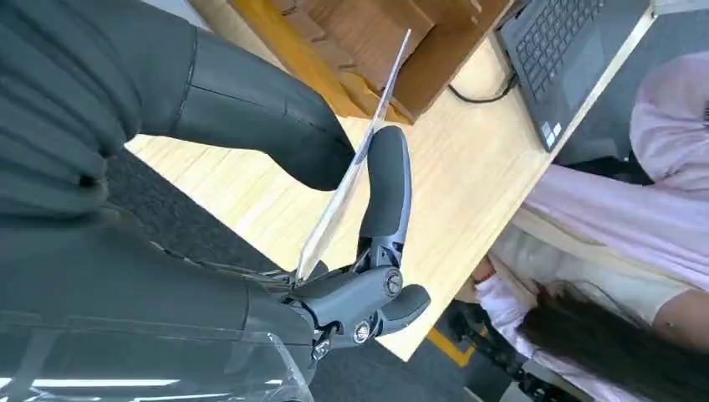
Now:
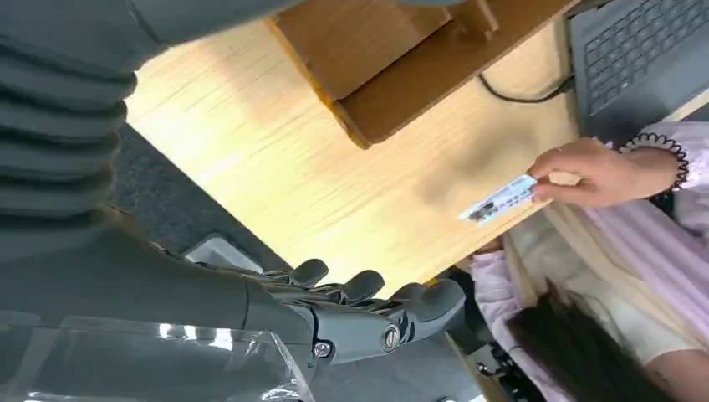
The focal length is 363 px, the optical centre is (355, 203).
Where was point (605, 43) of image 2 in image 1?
[529, 44]
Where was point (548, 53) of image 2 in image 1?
[491, 60]
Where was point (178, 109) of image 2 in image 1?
[217, 157]
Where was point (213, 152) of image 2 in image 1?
[251, 195]
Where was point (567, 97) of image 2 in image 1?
[515, 92]
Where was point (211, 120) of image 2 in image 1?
[246, 162]
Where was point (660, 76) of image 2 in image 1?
[573, 64]
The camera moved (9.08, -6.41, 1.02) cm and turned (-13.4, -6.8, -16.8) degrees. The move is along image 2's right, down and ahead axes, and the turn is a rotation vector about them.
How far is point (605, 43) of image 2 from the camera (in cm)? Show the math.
In image 1: (529, 44)
Lens distortion: small
With the camera's turn undone = (529, 44) rotated by (13.4, 6.8, 16.8) degrees = (676, -7)
Disparity in x = 676 − 605 = 71 px
Pixels from centre = 676 − 355 = 321 px
Depth = (focal length × move right − pixels from centre × move ahead) ÷ disparity = (363 × 9.08 − 321 × 1.02) ÷ 71 = (3296.04 − 327.42) ÷ 71 = 2968.62 ÷ 71 = 41.8 cm
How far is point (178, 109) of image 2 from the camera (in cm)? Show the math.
In image 1: (217, 157)
Lens distortion: small
With the camera's turn undone = (217, 157) rotated by (13.4, 6.8, 16.8) degrees = (288, 37)
Disparity in x = 288 − 178 = 110 px
Pixels from centre = 288 − 355 = -67 px
Depth = (focal length × move right − pixels from centre × move ahead) ÷ disparity = (363 × 9.08 − (-67) × 1.02) ÷ 110 = (3296.04 − (-68.34)) ÷ 110 = 3364.38 ÷ 110 = 30.6 cm
